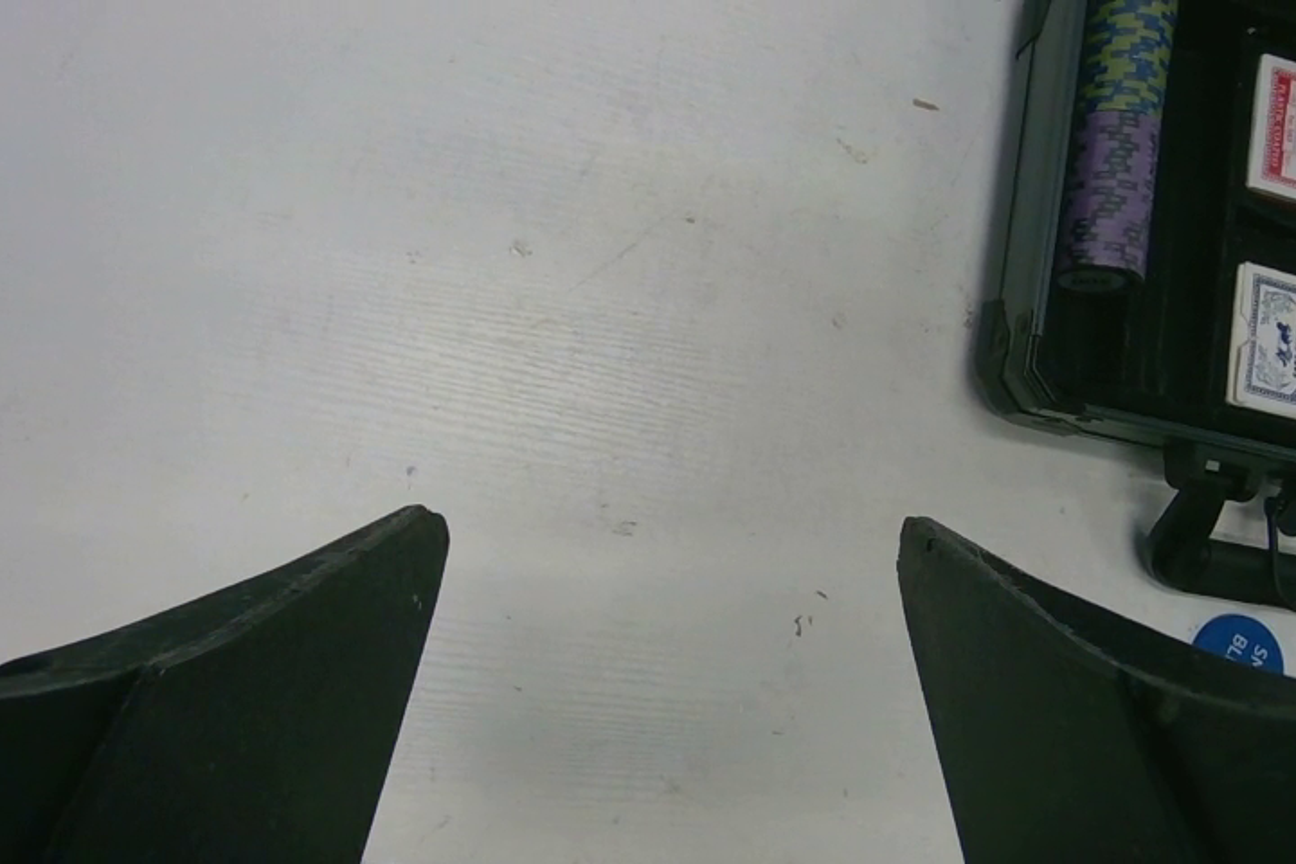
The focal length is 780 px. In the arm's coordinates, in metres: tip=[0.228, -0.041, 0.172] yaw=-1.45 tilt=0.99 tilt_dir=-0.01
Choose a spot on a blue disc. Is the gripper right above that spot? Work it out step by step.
Blue disc: at (1235, 638)
Where the gripper would land: (602, 520)
Error right in the picture ~ 0.296 m
Error up in the picture ~ -0.054 m
Picture right, in the arm's axes = (cos(yaw), sin(yaw)) = (cos(-1.45), sin(-1.45)) = (0.121, -0.993)
Picture up, in the arm's axes = (-sin(yaw), cos(yaw)) = (0.993, 0.121)
Move = error right * picture right + error up * picture up = 0.296 * (0.121, -0.993) + (-0.054) * (0.993, 0.121) = (-0.018, -0.300) m
New position = tip + move = (0.228, -0.041) + (-0.018, -0.300) = (0.210, -0.341) m
Length of the move = sqrt((-0.018)**2 + (-0.300)**2) = 0.301 m
Lined up (within 0.02 m)? 0.301 >= 0.02, so no
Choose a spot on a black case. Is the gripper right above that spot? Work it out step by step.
Black case: at (1104, 364)
Where the gripper would land: (602, 520)
Error right in the picture ~ 0.213 m
Error up in the picture ~ 0.068 m
Picture right, in the arm's axes = (cos(yaw), sin(yaw)) = (cos(-1.45), sin(-1.45)) = (0.121, -0.993)
Picture up, in the arm's axes = (-sin(yaw), cos(yaw)) = (0.993, 0.121)
Move = error right * picture right + error up * picture up = 0.213 * (0.121, -0.993) + 0.068 * (0.993, 0.121) = (0.093, -0.203) m
New position = tip + move = (0.228, -0.041) + (0.093, -0.203) = (0.321, -0.244) m
Length of the move = sqrt(0.093**2 + (-0.203)**2) = 0.223 m
Lined up (within 0.02 m)? 0.223 >= 0.02, so no
